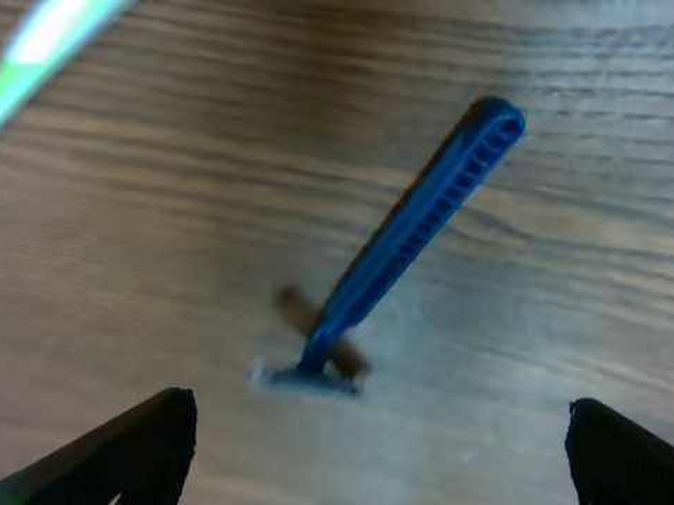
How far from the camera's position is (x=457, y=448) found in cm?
17.4

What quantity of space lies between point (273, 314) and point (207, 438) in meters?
0.083

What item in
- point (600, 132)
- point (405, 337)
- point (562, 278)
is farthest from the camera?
point (405, 337)

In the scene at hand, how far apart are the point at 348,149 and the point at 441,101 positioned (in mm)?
29

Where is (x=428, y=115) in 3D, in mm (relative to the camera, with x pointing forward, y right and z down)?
(121, 25, -37)

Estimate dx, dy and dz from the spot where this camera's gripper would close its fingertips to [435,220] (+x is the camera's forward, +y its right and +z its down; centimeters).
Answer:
(3.1, 2.0, -4.3)

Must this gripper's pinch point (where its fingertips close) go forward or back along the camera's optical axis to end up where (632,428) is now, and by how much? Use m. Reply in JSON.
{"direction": "back", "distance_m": 0.023}

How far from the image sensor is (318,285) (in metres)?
0.155

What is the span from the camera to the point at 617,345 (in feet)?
0.447

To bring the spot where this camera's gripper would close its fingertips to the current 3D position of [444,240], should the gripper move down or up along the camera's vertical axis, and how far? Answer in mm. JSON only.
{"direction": "up", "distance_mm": 38}

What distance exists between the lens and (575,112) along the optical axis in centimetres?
11.0

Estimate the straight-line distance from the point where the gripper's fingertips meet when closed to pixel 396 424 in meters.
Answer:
0.089

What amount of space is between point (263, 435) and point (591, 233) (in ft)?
0.505

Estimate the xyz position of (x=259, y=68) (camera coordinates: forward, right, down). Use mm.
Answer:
(128, -21, -51)

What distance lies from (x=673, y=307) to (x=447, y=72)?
0.096 m

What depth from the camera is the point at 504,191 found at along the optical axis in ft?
0.407

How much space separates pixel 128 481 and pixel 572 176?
0.120 meters

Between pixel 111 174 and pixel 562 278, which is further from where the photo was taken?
pixel 111 174

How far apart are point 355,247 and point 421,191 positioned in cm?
3.0

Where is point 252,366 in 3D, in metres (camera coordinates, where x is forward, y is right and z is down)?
(0.181, -0.033, 0.045)

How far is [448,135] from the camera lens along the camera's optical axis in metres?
0.122

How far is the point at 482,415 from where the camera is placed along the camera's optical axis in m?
0.163

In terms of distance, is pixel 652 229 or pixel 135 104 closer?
pixel 652 229

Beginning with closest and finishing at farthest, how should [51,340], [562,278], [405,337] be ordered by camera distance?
[562,278] < [405,337] < [51,340]

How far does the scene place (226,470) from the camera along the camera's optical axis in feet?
0.715

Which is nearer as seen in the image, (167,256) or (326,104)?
(326,104)

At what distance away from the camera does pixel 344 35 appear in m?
0.118
